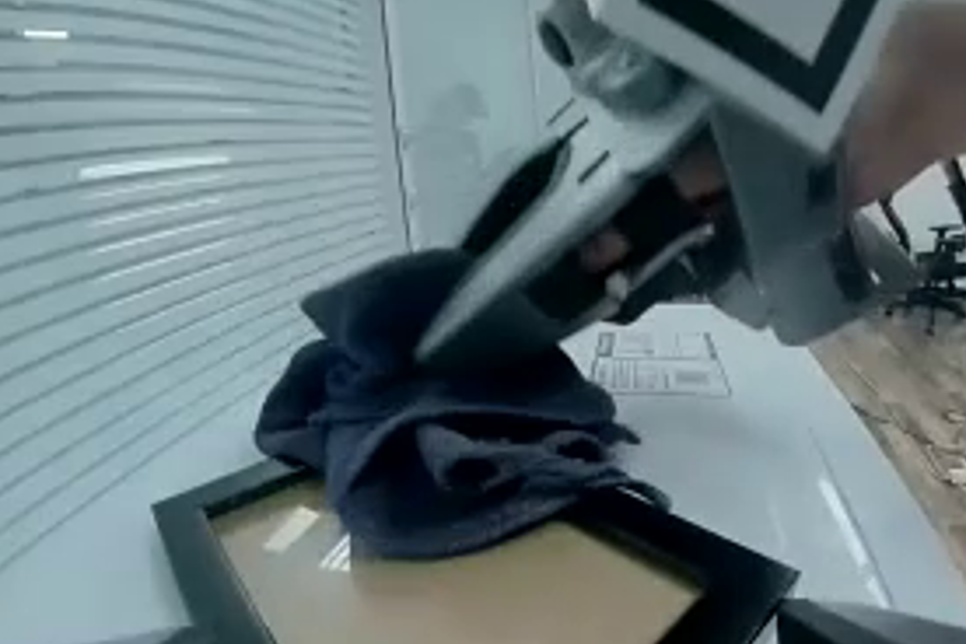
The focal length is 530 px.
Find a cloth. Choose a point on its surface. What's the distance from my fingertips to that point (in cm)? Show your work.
Where the fingertips would meet: pixel (527, 590), depth ~ 11.0 cm
Cloth: pixel (551, 432), depth ~ 17.1 cm
Ahead = object depth - fingertip depth = 17.1 - 11.0 = 6.1 cm
Right of the fingertips ~ 1.2 cm
Down from the fingertips ~ -2.6 cm
Straight-line distance = sqrt(ahead**2 + right**2 + down**2) = sqrt(6.1**2 + 1.2**2 + (-2.6)**2) = 6.7 cm
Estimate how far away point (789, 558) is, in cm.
13.4
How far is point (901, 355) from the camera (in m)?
2.129
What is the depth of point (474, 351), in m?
0.169
